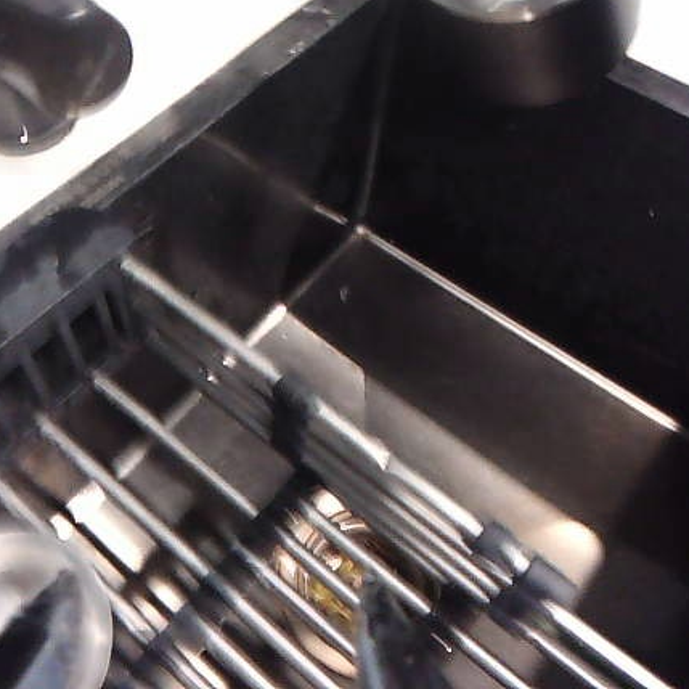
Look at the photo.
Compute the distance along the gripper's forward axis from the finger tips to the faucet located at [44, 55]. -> 0.187 m
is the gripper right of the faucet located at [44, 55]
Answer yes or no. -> yes
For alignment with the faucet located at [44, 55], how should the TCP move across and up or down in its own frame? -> left by 0.073 m, up by 0.034 m
